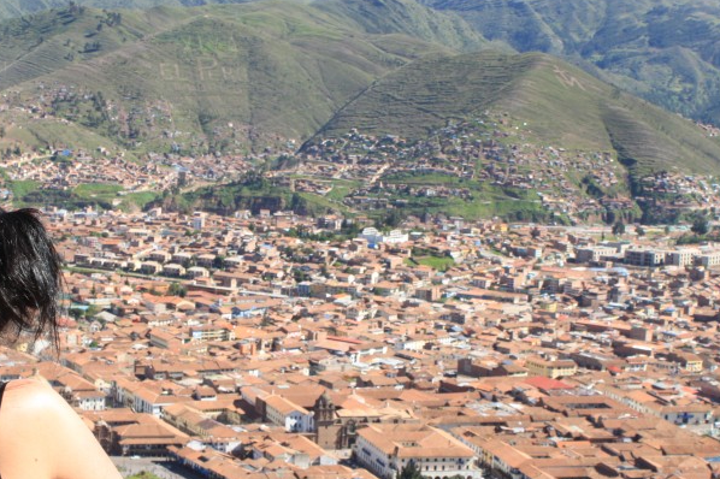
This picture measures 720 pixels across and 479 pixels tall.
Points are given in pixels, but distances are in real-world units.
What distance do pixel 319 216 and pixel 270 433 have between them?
32.4 meters

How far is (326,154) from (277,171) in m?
4.23

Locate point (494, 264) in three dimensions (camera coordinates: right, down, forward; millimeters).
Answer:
(4856, 896, 41008)

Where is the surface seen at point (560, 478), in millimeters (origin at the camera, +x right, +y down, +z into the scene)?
(3112, 3721, 17647)

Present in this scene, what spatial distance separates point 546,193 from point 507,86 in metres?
14.2

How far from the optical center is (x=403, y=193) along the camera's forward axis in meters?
53.7

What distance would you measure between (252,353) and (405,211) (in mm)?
25282

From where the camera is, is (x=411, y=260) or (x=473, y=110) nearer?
(x=411, y=260)

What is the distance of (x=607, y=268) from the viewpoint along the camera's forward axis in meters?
41.3

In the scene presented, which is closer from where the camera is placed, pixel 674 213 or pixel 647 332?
pixel 647 332

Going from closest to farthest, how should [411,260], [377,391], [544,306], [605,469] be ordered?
[605,469]
[377,391]
[544,306]
[411,260]

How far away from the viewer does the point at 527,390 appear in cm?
2335

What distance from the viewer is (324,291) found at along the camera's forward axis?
117ft

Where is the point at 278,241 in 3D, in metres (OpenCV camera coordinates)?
(-3.20, 0.07, 43.92)

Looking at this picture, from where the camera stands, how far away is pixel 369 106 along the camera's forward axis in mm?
70807

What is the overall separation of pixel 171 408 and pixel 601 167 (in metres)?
41.4

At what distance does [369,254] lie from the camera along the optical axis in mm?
41288

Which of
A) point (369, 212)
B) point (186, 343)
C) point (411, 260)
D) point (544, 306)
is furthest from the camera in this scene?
point (369, 212)

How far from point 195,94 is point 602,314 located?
46275 millimetres

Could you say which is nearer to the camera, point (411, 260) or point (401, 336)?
point (401, 336)

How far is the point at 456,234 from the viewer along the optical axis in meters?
46.5

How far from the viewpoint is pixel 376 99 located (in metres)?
71.9

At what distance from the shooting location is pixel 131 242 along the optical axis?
41.5 m
